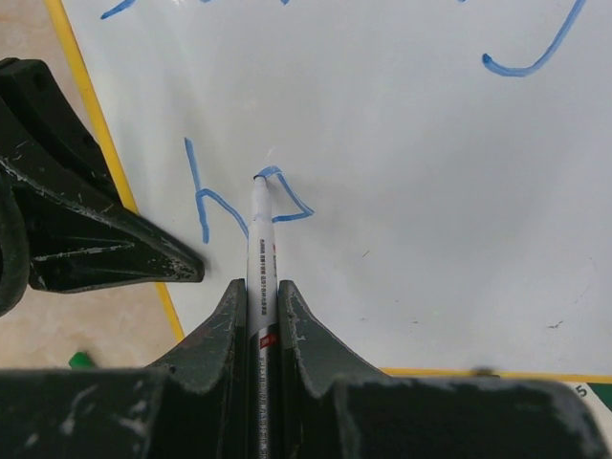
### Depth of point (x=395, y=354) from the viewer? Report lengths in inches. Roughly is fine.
About 10 inches.

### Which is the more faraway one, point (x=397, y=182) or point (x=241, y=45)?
point (x=397, y=182)

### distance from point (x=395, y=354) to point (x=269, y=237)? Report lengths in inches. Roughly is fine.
Looks like 5 inches.

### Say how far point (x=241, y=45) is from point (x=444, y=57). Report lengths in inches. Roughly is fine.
Looks like 3 inches.

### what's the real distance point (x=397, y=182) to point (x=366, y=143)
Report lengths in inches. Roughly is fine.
I'd say 1 inch.

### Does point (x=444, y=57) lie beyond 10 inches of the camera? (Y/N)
N

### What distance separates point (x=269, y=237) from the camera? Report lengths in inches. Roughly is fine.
Its depth is about 6 inches.

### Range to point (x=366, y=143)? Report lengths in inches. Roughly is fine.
6 inches or so.

